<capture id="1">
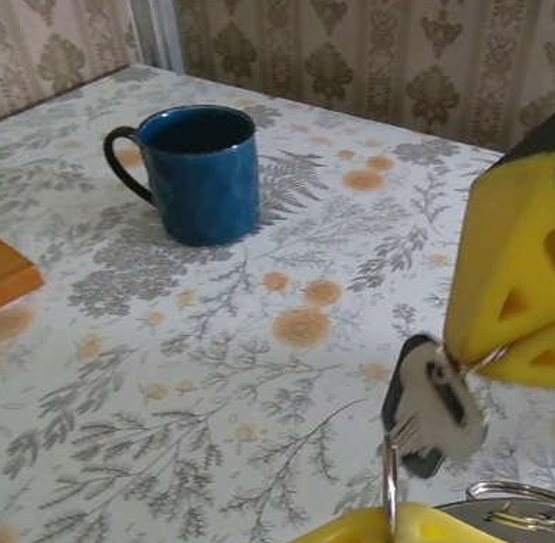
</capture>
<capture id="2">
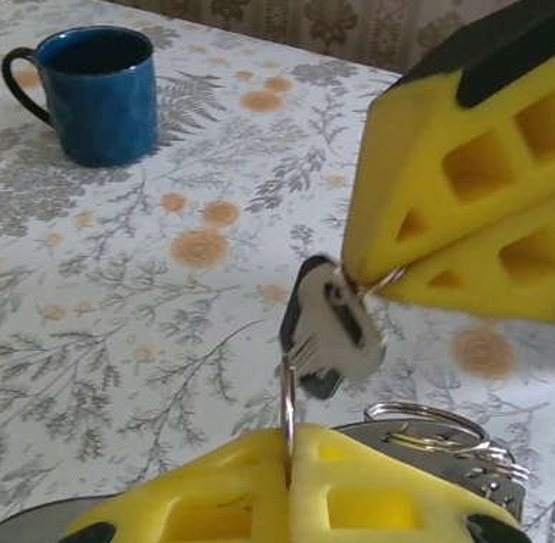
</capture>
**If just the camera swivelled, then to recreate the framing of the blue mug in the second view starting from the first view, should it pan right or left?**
right

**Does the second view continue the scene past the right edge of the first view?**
yes

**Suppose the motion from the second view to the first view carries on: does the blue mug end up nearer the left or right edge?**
right

